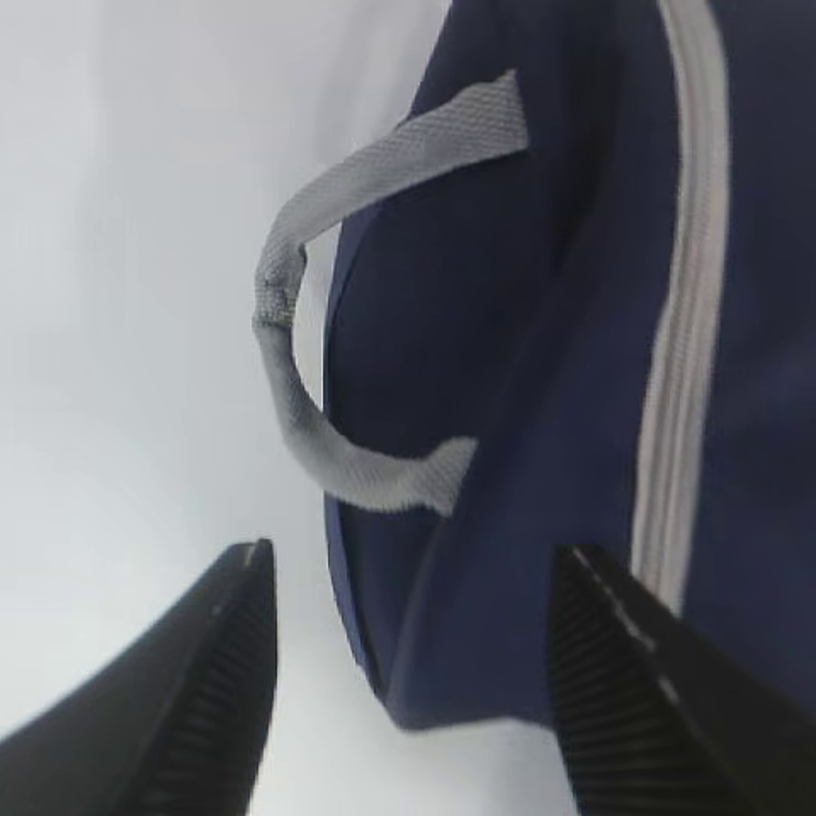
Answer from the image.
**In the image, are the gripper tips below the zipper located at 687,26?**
Yes.

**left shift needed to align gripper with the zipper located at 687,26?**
No.

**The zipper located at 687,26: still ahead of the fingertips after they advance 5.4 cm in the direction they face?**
Yes.

